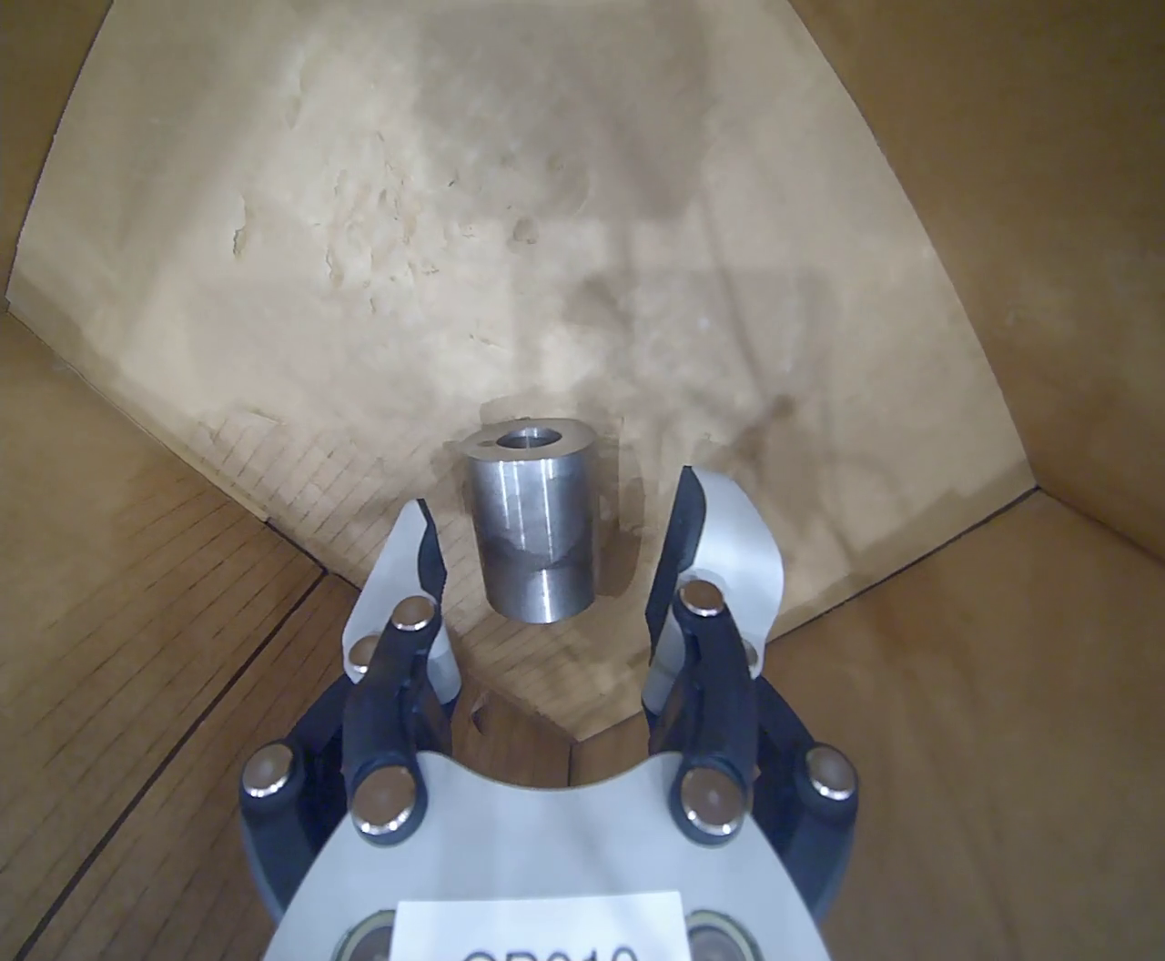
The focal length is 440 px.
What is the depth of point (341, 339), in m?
0.13
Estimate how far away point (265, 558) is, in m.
0.15
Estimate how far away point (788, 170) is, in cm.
10.0
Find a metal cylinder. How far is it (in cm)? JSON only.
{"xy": [531, 471], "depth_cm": 9.9}
